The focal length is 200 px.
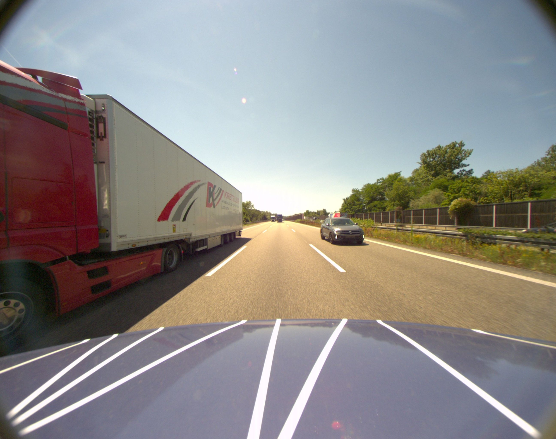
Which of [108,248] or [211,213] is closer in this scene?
[108,248]

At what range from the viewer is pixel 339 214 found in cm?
6661

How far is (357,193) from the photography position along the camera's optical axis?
2942 inches

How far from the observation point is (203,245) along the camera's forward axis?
859 centimetres

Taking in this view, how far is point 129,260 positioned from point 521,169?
51.0 m

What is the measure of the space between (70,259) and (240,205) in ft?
43.5

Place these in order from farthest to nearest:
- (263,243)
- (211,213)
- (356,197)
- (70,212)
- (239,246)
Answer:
(356,197) > (263,243) > (239,246) > (211,213) > (70,212)

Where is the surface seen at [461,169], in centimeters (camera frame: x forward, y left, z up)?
(6081, -5684, 1627)

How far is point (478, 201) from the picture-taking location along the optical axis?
33.2 m

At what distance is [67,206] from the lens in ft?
10.0

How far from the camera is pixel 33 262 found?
8.54 ft

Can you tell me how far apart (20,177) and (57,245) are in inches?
39.3

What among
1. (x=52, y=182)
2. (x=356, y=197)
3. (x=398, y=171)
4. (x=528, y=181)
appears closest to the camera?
(x=52, y=182)

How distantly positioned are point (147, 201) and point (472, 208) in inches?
1610

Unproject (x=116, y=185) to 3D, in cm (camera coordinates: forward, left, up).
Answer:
(396, 330, 73)

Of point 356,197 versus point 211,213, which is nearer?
point 211,213

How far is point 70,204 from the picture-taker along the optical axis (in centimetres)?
311

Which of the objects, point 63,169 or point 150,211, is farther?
point 150,211

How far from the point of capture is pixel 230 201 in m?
13.0

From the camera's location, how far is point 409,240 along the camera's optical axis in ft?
38.9

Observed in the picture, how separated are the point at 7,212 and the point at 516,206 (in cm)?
3862

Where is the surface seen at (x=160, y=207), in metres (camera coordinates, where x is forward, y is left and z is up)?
(5.34, 3.24, 0.38)

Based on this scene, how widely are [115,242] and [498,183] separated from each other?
4971 centimetres
